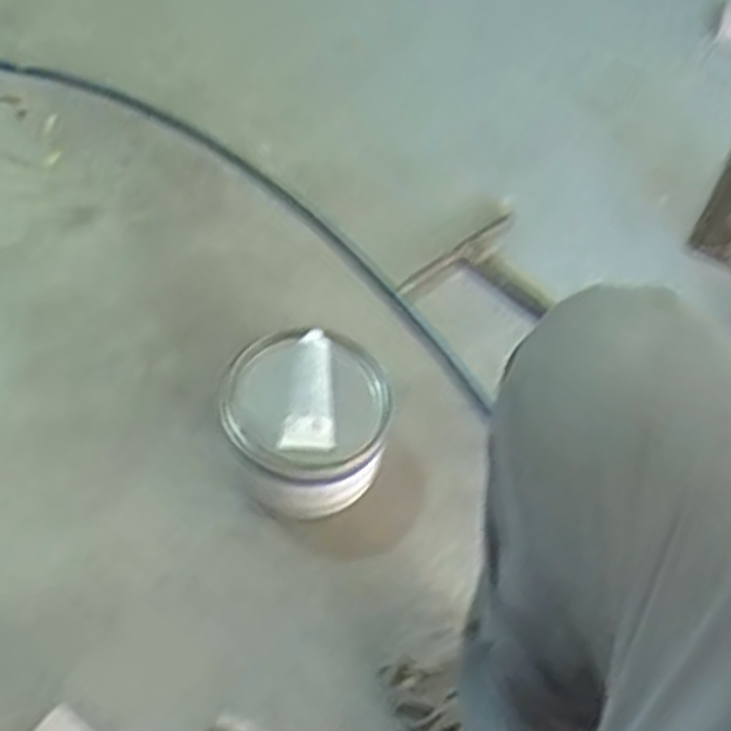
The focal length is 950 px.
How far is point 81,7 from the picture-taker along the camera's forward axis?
1250 millimetres

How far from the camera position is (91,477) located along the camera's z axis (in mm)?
871

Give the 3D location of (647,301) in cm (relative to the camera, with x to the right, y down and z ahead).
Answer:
(12.7, -2.9, 44.3)

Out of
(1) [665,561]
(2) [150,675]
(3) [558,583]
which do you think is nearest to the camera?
(1) [665,561]

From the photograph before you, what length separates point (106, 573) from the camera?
2.717 ft

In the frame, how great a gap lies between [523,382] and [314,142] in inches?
28.48

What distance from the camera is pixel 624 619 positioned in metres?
0.434

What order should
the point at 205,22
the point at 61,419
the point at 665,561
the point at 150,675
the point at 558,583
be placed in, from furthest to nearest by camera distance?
the point at 205,22 > the point at 61,419 > the point at 150,675 > the point at 558,583 > the point at 665,561

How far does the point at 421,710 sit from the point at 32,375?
0.493 metres

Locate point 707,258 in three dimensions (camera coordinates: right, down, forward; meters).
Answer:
(0.393, -0.122, 1.138)

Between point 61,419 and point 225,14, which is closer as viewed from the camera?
point 61,419

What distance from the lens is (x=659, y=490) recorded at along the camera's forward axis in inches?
16.30

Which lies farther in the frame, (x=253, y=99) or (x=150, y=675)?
(x=253, y=99)

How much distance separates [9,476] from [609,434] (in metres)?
0.624

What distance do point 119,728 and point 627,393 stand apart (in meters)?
0.554

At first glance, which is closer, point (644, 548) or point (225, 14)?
point (644, 548)

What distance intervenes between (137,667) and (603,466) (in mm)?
520

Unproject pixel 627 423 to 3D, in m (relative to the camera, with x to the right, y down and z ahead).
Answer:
(0.111, 0.025, 0.412)

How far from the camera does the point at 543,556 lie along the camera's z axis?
463mm

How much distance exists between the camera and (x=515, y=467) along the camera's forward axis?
0.463 meters

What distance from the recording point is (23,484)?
85.9 cm

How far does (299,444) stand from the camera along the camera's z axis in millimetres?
829

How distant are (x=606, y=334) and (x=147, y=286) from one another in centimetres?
63.1
